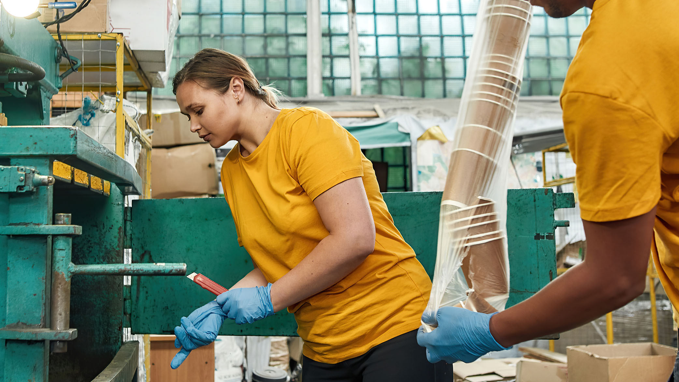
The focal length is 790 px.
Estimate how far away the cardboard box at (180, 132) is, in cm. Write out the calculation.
Endpoints: (152, 140), (203, 140)
Real span ≈ 34.3 cm
Apparent span = 203 - 152 = 51 px
Depth = focal length · real span / apparent span = 790 · 34.3 / 51 = 531.3 cm
